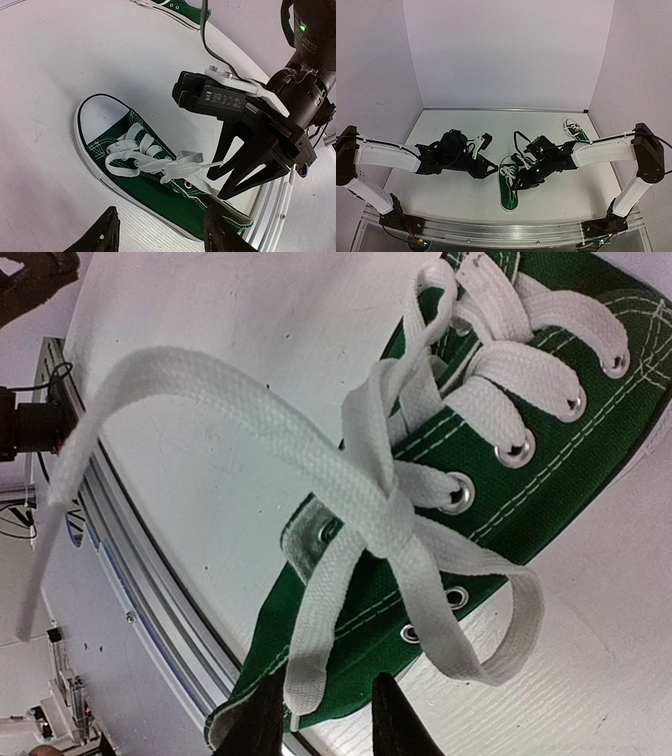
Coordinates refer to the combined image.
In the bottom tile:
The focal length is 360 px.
The lateral move that lines the hand up with the metal rail seen at <126, 567> is 7.0 inches to the left.
The gripper's remaining advance to be level with the metal rail seen at <126, 567> is 6.5 inches.
